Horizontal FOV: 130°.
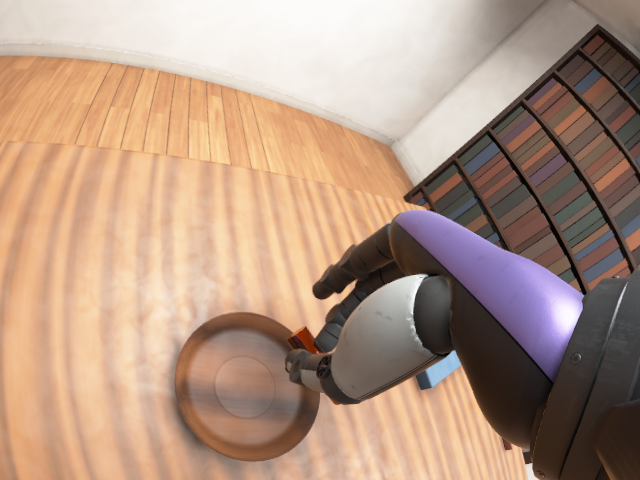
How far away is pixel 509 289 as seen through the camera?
8.6 centimetres

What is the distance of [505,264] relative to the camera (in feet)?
0.32

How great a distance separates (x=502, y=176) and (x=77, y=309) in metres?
2.44

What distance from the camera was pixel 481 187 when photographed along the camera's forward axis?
2021 mm

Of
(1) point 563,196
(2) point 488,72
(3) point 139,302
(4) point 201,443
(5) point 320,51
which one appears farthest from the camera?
(2) point 488,72

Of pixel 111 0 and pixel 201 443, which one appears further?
pixel 111 0

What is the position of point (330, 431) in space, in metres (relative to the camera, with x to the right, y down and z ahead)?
(0.015, 0.267, 0.332)

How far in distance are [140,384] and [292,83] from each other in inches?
96.54

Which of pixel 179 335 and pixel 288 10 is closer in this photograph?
pixel 179 335

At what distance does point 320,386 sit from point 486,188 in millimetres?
2313

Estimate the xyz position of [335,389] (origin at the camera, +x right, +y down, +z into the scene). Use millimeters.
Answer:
(9, 91, 156)

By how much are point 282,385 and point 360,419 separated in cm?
14.5

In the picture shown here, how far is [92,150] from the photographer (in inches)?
13.11

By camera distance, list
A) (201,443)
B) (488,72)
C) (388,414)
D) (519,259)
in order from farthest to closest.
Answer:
(488,72), (388,414), (201,443), (519,259)

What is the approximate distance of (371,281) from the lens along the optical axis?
0.896 feet

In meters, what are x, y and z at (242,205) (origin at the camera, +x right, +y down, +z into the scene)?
(-0.131, -0.058, 0.464)

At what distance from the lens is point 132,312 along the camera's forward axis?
0.27m

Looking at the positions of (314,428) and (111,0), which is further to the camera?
(111,0)

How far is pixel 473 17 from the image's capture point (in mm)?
1815

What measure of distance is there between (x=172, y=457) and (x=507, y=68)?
3.50 meters

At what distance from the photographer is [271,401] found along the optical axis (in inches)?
12.17

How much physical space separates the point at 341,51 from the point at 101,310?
244.9 centimetres

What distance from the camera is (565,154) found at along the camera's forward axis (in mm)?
1510
